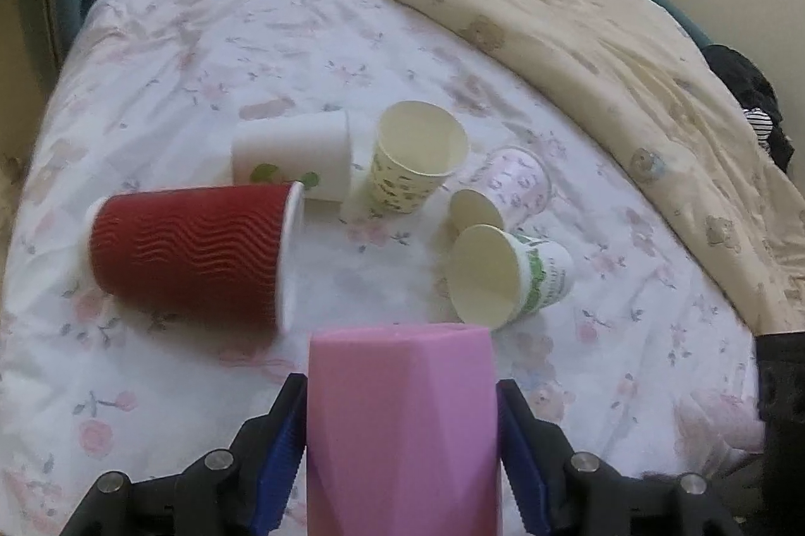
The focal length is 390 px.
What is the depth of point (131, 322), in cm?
19.6
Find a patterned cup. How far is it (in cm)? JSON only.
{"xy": [411, 160], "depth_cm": 25.6}
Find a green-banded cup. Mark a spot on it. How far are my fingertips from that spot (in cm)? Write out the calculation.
Where the fingertips would meet: at (399, 389), depth ≈ 13.1 cm
Green-banded cup: at (509, 280), depth ≈ 24.3 cm
Forward = object depth − fingertip depth = 24.3 − 13.1 = 11.2 cm
Right of the fingertips ≈ 7.0 cm
Down from the fingertips ≈ -4.0 cm
Straight-line distance = √(forward² + right² + down²) = √(11.2² + 7.0² + (-4.0)²) = 13.8 cm
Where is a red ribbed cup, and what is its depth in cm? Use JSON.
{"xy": [190, 255], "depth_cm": 16.9}
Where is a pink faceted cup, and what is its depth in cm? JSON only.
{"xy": [401, 482], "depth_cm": 7.8}
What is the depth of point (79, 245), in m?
0.162
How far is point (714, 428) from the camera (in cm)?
25.0
